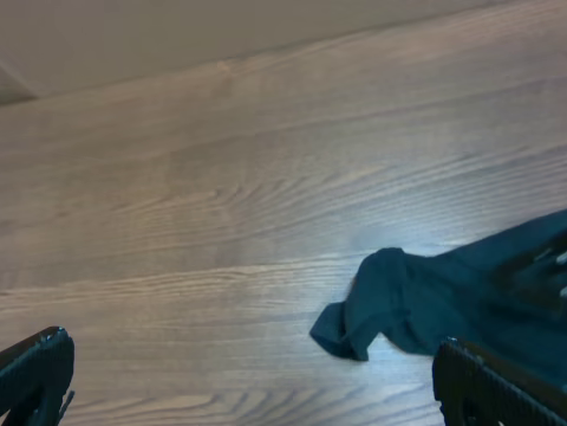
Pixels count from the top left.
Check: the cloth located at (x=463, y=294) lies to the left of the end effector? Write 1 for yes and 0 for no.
0
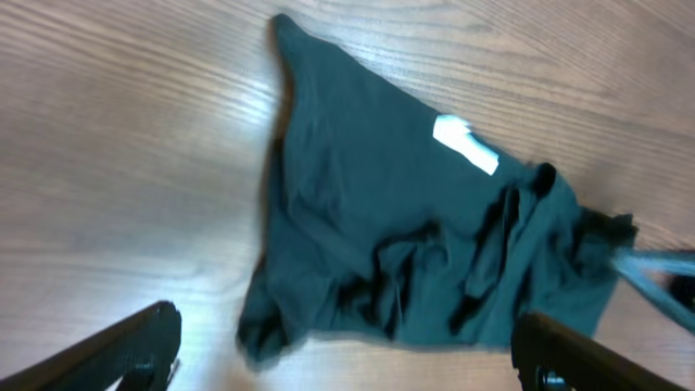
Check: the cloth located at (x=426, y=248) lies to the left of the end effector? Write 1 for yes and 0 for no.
0
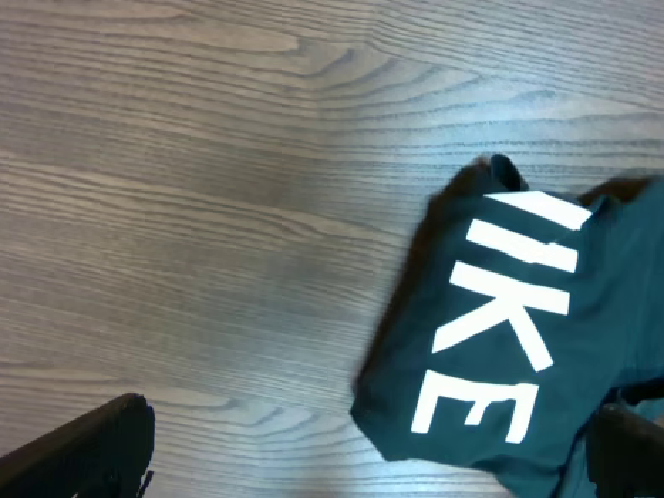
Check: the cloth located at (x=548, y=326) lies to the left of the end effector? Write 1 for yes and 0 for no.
0
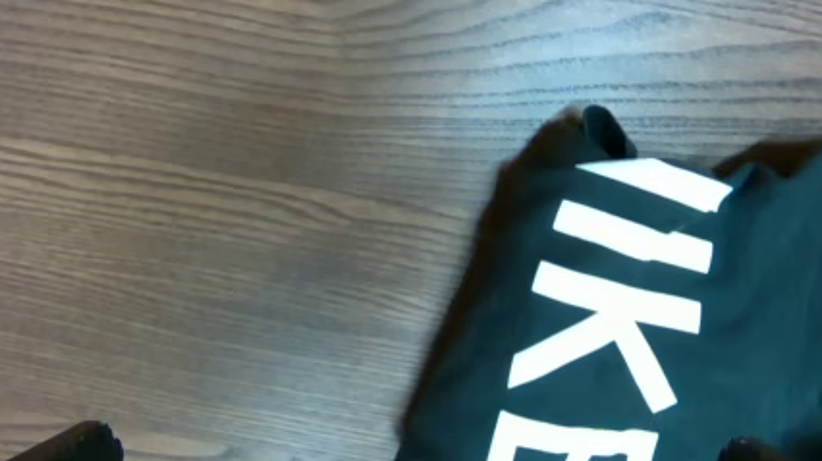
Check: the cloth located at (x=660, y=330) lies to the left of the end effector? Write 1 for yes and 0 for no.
0
